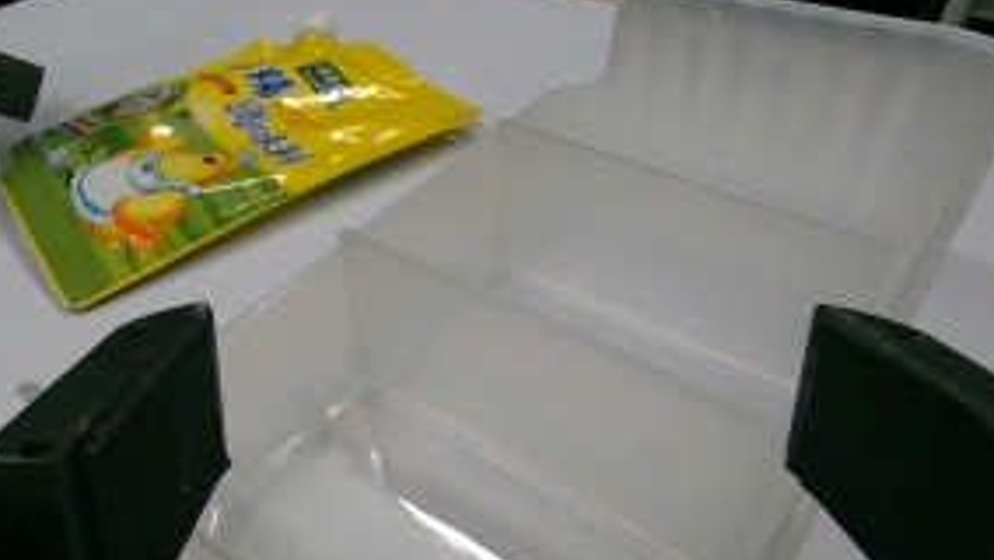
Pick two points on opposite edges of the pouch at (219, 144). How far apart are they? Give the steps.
Actual span ≈ 19.8 cm
Edge pixels: (24, 238), (397, 60)
Span in pixels = √((397 - 24)² + (238 - 60)²) = 413 px
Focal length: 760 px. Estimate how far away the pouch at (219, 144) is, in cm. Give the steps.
Depth = focal length · actual span / span in pixels = 760 · 19.8 / 413 = 36.4 cm
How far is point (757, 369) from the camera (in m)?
0.24
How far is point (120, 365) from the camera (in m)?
0.08
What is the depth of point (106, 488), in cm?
6.8
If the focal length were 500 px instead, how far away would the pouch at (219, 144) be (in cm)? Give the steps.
Depth = focal length · actual span / span in pixels = 500 · 19.8 / 413 = 24.0 cm
